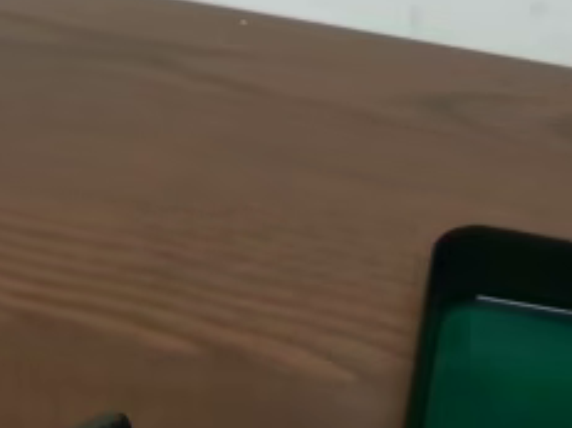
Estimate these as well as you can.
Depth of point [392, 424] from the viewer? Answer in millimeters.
308 mm from the camera.
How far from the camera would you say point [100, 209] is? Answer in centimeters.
It's about 41.5 cm away.
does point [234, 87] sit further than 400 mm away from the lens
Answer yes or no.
Yes
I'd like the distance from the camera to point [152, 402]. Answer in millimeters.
318 mm, roughly.
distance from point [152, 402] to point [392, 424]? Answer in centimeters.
That's roughly 8.9 cm.
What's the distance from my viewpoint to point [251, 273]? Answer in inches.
Roughly 14.9 in.
